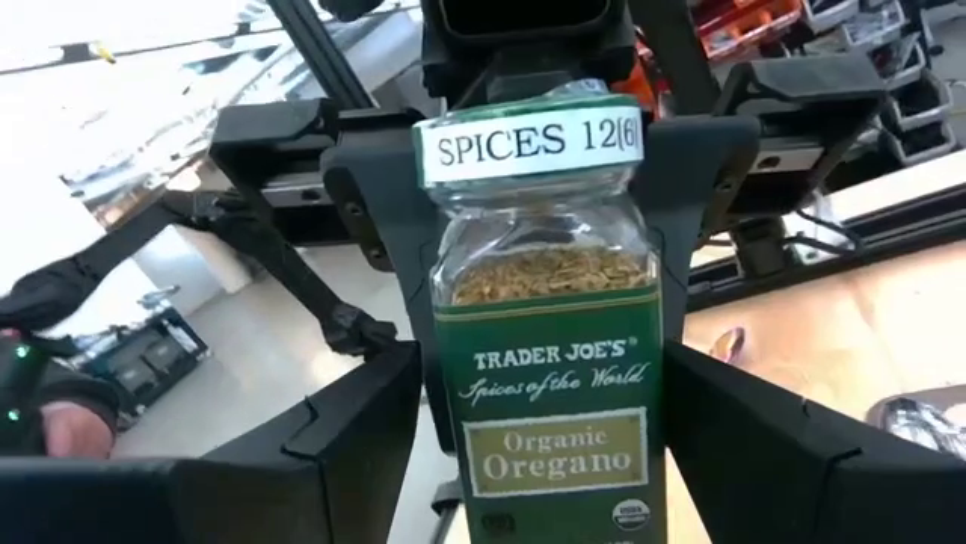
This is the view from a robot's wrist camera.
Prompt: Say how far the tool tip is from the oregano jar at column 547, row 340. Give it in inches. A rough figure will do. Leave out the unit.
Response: 1

